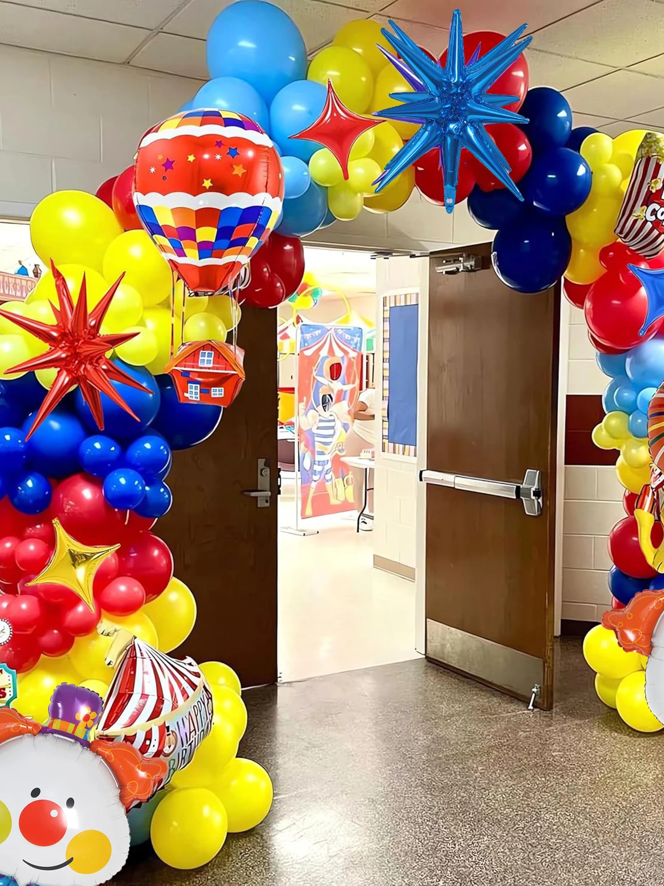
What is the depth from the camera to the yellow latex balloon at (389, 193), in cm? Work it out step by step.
Edge pixels: (363, 205), (414, 170)
Actual size across the line of sight ≈ 19.3 cm
Size in pixels = √((414 − 363)² + (205 − 170)²) = 62 px
Focal length ≈ 900 px
Distance from the camera = focal length × actual size ÷ size in pixels = 900 × 19.3 ÷ 62 = 280.2 cm
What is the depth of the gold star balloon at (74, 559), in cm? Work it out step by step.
Edge pixels: (27, 583), (95, 609)
Actual size across the line of sight ≈ 18.2 cm
Size in pixels = √((95 − 27)² + (609 − 583)²) = 73 px
Distance from the camera = focal length × actual size ÷ size in pixels = 900 × 18.2 ÷ 73 = 224.4 cm
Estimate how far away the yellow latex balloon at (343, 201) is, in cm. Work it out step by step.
Edge pixels: (345, 181), (345, 221)
Actual size across the line of sight ≈ 11.5 cm
Size in pixels = 221 − 181 = 40 px
Distance from the camera = focal length × actual size ÷ size in pixels = 900 × 11.5 ÷ 40 = 258.8 cm
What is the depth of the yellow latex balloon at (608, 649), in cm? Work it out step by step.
Edge pixels: (592, 628), (642, 670)
Actual size across the line of sight ≈ 25.6 cm
Size in pixels = √((642 − 592)² + (670 − 628)²) = 65 px
Distance from the camera = focal length × actual size ÷ size in pixels = 900 × 25.6 ÷ 65 = 354.5 cm
